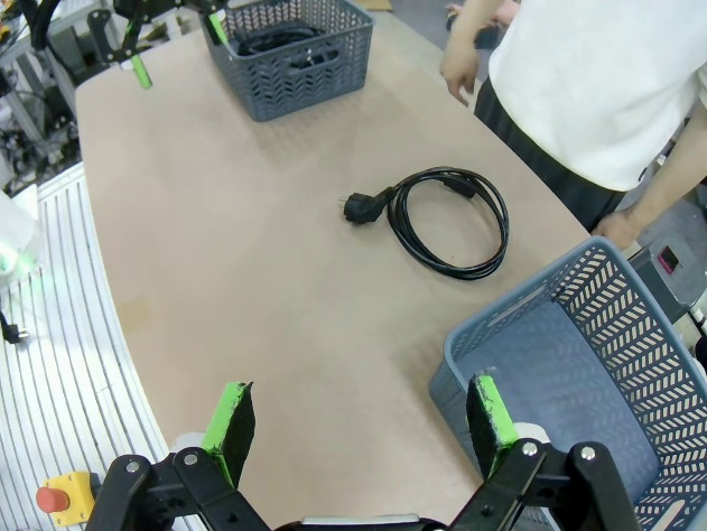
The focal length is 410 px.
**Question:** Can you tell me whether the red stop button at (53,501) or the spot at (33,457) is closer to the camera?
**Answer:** red stop button at (53,501)

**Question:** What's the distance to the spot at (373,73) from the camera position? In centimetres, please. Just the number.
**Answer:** 66.1

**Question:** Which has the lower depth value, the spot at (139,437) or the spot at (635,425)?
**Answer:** spot at (635,425)

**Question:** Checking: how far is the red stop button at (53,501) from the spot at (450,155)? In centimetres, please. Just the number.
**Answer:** 73.7

